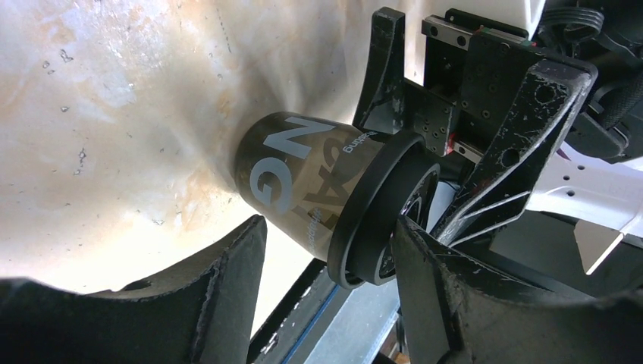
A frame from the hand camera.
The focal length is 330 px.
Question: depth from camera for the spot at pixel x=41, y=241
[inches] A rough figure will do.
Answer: ~5 inches

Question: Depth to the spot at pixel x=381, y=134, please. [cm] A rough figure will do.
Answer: ~17 centimetres

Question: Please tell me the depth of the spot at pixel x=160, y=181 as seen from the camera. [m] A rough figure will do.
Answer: ~0.16 metres

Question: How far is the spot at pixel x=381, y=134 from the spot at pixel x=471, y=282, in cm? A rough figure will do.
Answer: ~10 centimetres

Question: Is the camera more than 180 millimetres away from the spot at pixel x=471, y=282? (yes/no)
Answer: no

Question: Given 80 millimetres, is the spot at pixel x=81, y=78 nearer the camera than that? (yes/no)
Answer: no

